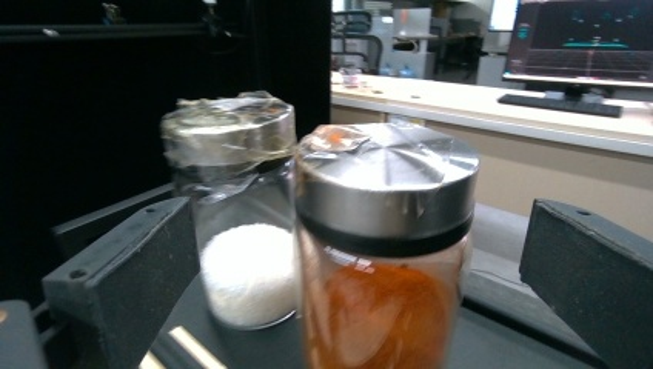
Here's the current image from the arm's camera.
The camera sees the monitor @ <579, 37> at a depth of 1.60 m.
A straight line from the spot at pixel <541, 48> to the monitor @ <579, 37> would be 0.16 m long.
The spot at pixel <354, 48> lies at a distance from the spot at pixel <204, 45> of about 1.57 m.
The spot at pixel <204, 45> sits 1.29 m from the camera.
